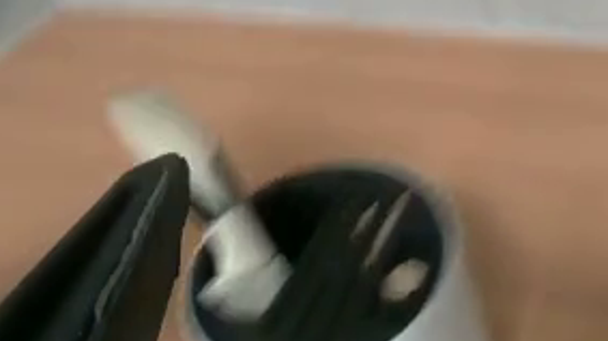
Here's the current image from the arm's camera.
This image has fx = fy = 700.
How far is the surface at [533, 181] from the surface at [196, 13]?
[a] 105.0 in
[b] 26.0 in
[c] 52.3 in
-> b
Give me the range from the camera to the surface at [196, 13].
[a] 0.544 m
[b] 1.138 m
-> b
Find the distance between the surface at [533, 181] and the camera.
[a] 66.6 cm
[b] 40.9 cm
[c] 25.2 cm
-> a
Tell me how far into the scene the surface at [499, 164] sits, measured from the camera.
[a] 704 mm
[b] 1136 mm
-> a
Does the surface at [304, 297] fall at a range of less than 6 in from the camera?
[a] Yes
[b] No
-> b
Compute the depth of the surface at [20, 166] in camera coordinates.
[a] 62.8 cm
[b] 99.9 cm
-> b
